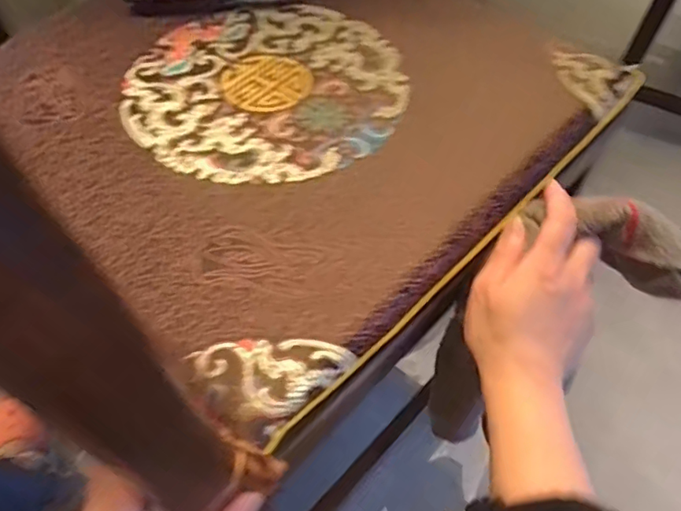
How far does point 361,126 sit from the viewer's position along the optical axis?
16.97 inches

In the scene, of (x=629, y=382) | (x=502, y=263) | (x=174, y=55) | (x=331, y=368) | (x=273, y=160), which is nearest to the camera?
(x=331, y=368)

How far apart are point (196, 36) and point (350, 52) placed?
0.141 metres

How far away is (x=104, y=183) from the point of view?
1.310 feet

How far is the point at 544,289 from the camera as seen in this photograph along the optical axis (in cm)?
33.9

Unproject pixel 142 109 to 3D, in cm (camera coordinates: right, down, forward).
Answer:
(-15.8, -11.5, 44.4)

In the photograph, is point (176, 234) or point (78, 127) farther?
point (78, 127)

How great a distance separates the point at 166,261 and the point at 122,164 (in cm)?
9.6

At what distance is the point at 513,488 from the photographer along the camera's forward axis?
290mm

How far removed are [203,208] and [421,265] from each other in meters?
0.159

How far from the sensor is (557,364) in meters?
0.337

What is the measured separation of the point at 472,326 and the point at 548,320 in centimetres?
4.9

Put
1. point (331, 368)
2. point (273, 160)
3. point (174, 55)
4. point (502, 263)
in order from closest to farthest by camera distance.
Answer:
point (331, 368) → point (502, 263) → point (273, 160) → point (174, 55)

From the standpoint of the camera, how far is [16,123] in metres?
0.444

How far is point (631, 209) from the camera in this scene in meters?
0.359

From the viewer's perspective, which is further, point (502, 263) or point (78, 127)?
point (78, 127)

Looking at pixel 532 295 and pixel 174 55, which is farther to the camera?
pixel 174 55

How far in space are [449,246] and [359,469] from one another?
15.77 inches

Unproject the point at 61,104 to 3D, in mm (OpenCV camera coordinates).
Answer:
(-221, -119, 443)

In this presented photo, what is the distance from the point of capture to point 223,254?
0.365m

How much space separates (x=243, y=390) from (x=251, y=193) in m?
0.152

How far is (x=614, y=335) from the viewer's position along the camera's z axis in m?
0.878

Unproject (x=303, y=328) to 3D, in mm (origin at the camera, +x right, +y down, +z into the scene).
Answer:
(-23, 45, 330)
